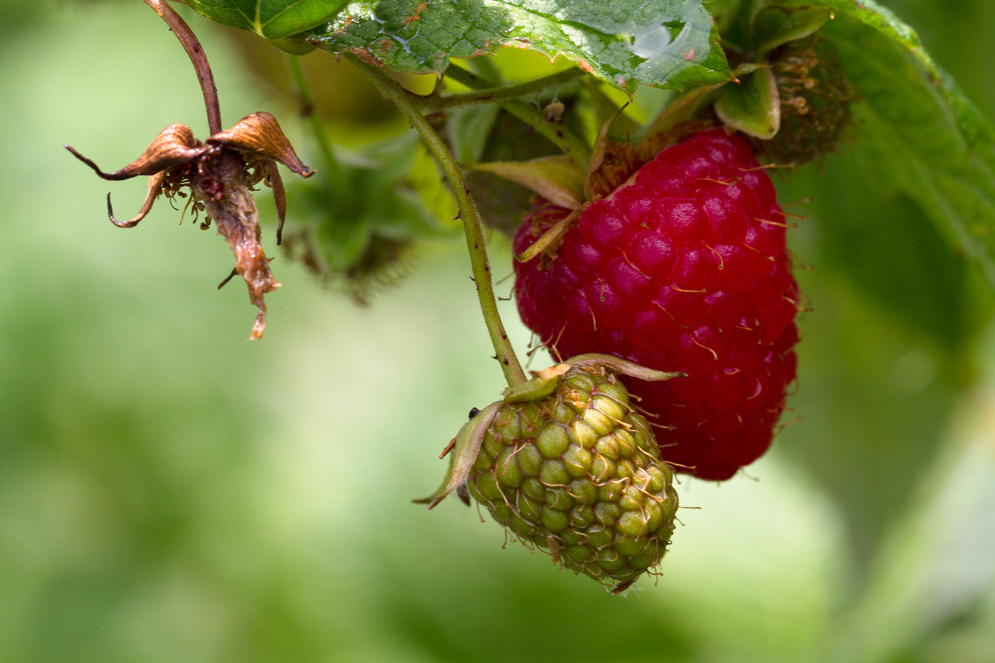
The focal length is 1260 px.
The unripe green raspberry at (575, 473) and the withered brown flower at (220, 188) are 2.9 cm apart.
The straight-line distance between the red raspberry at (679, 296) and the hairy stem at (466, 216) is 1.6 cm.
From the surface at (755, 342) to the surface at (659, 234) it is 1.1 cm.
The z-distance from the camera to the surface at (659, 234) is 8.9 cm.
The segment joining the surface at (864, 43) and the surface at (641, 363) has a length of 3.2 cm.
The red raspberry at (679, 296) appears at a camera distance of 8.9 cm.
